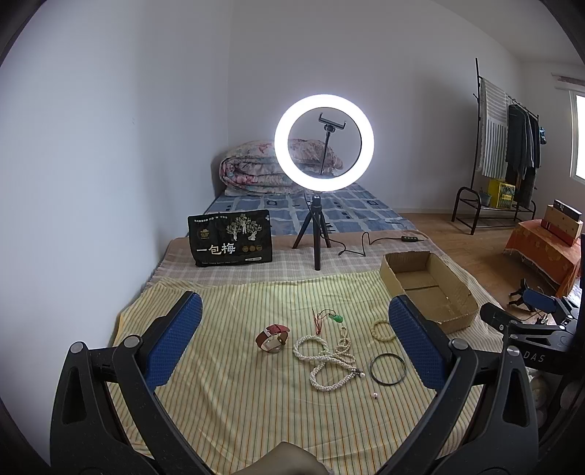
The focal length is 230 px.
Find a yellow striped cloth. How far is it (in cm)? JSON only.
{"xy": [227, 395], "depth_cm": 27.5}
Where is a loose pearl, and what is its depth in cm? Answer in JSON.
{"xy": [375, 395], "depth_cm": 26.8}
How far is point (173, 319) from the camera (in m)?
0.08
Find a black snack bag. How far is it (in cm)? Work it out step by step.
Location: (230, 238)
Edges: (189, 241), (271, 235)
Apparent size = sqrt((271 - 189)^2 + (241 - 235)^2) = 82 px
Physical size: about 23.4 cm
Distance from the camera = focal length * physical size / apparent size = 230 * 23.4 / 82 = 65.6 cm
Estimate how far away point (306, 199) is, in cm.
125.5
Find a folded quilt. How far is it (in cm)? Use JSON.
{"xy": [256, 170], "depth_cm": 127.2}
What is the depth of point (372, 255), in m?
0.68
